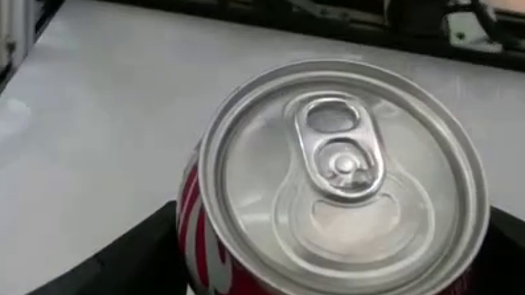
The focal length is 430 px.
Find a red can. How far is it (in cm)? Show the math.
Location: (332, 193)
Edge pixels: (187, 170), (473, 258)
Span in the image = √((473 - 187)² + (258 - 170)²) = 299 px
Physical span ≈ 5.9 cm
Distance = focal length × physical span / span in the image = 430 × 5.9 / 299 = 8.5 cm
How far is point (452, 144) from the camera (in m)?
0.092
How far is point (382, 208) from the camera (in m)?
0.085
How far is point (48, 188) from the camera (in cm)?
34.4
